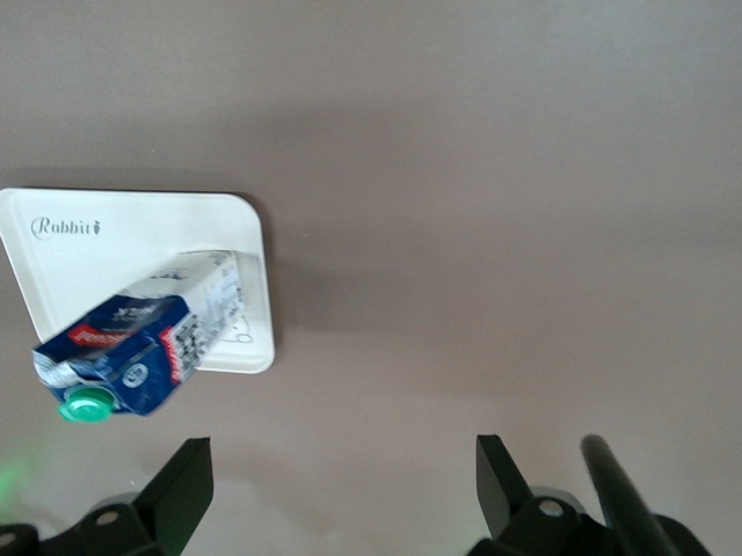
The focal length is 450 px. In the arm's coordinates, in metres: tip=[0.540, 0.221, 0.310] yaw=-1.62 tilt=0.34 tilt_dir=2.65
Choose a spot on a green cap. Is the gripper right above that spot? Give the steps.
Green cap: pixel (88, 404)
Spot straight below the gripper: (406, 211)
Gap right in the image ~ -0.208 m
Gap up in the image ~ -0.086 m
Image right, in the arm's axes = (cos(yaw), sin(yaw)) = (cos(-1.62), sin(-1.62)) = (-0.049, -0.999)
Image up, in the arm's axes = (-sin(yaw), cos(yaw)) = (0.999, -0.049)
Move = gap right * image right + gap up * image up = -0.208 * (-0.049, -0.999) + (-0.086) * (0.999, -0.049) = (-0.076, 0.212) m
New position = tip + move = (0.540, 0.221) + (-0.076, 0.212) = (0.464, 0.433) m
Distance to move = sqrt((-0.076)**2 + 0.212**2) = 0.225 m
Lined up (within 0.02 m)? 0.225 >= 0.02, so no
